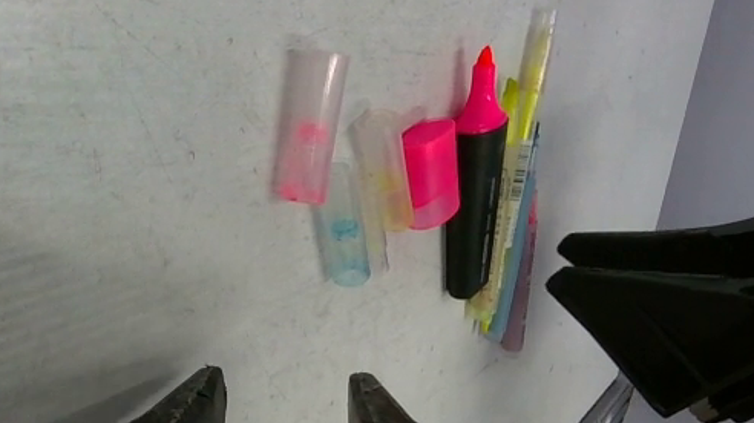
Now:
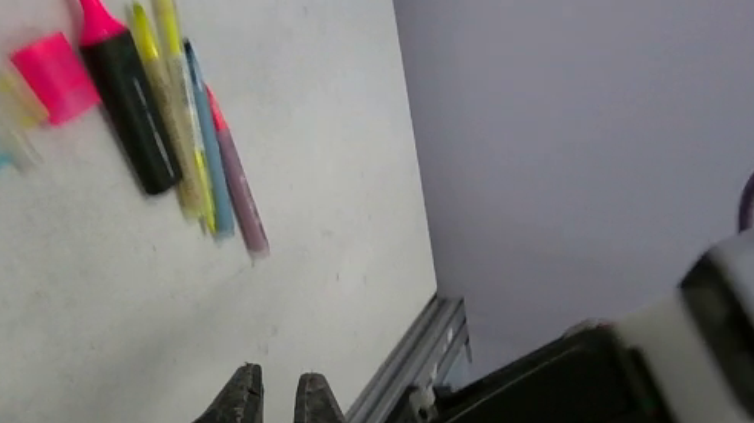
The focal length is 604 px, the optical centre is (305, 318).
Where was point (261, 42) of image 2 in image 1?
[585, 116]
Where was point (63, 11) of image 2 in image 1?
[449, 86]
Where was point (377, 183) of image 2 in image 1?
hidden
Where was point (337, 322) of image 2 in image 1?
[535, 415]
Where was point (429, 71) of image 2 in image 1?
[701, 145]
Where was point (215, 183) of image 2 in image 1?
[507, 282]
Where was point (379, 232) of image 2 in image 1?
hidden
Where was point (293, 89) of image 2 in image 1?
[590, 168]
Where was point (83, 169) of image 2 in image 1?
[408, 266]
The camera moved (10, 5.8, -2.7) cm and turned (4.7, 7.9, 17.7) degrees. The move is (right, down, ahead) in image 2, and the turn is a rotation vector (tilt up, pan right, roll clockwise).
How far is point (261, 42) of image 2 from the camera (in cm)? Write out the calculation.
Match in image 1: (585, 116)
Lens distortion: small
With the camera's turn undone = (585, 116) rotated by (-4.7, -7.9, -17.7) degrees = (424, 119)
Disparity in x = 424 - 261 = 163 px
Pixels from centre = 424 - 305 = 119 px
Depth = (focal length · move right - pixels from centre · move ahead) / disparity = (604 · 10 - 119 · (-2.7)) / 163 = (6040 - (-321.3)) / 163 = 6361.3 / 163 = 39.0 cm
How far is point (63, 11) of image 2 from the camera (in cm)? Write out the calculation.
Match in image 1: (449, 86)
Lens distortion: small
With the camera's turn undone = (449, 86) rotated by (-4.7, -7.9, -17.7) degrees = (296, 125)
Disparity in x = 296 - 63 = 233 px
Pixels from centre = 296 - 305 = -9 px
Depth = (focal length · move right - pixels from centre · move ahead) / disparity = (604 · 10 - (-9) · (-2.7)) / 233 = (6040 - 24.3) / 233 = 6015.7 / 233 = 25.8 cm
